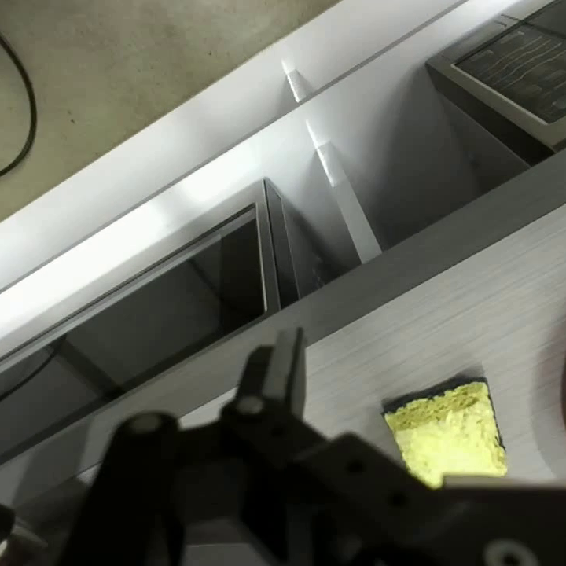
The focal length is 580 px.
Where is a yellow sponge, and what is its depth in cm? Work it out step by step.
Position in the image: (442, 421)
Edge pixels: (399, 447), (495, 422)
Apparent size = √((495 - 399)² + (447 - 422)²) = 99 px
Physical size ≈ 4.9 cm
Depth = focal length · physical size / apparent size = 580 · 4.9 / 99 = 28.7 cm
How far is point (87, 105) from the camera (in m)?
1.098
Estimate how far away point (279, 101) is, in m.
1.025
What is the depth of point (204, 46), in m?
1.071
